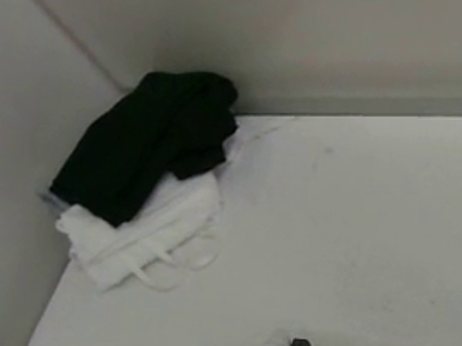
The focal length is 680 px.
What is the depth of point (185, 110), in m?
0.752
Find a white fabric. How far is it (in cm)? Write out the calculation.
Position in the image: (180, 211)
Opposite edges: (76, 261), (212, 219)
Apparent span = √((212 − 76)² + (261 − 219)²) = 142 px
Physical span ≈ 16.1 cm
Depth = focal length × physical span ÷ apparent span = 680 × 16.1 ÷ 142 = 77.1 cm
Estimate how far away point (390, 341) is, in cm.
58.3
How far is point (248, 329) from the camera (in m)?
0.654
